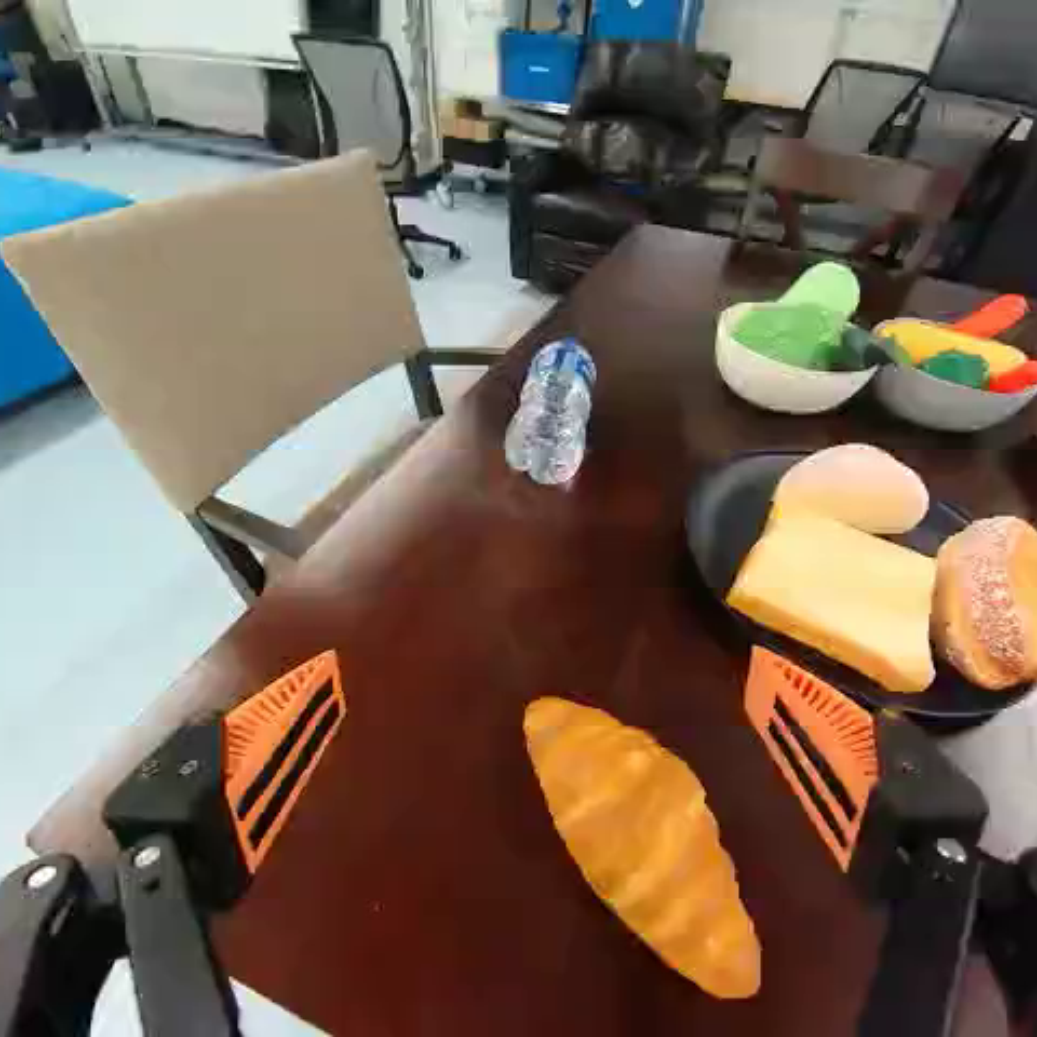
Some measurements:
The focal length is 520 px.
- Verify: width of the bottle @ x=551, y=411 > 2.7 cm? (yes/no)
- Yes
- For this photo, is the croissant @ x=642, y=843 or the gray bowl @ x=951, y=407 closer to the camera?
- The croissant is in front.
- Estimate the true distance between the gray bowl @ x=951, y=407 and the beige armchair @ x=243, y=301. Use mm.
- Straight line: 749 mm.
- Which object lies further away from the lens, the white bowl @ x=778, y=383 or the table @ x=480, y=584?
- The white bowl is further away.
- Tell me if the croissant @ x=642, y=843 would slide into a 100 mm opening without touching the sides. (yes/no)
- Yes
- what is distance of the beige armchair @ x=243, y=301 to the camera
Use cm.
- The depth is 57.2 cm.
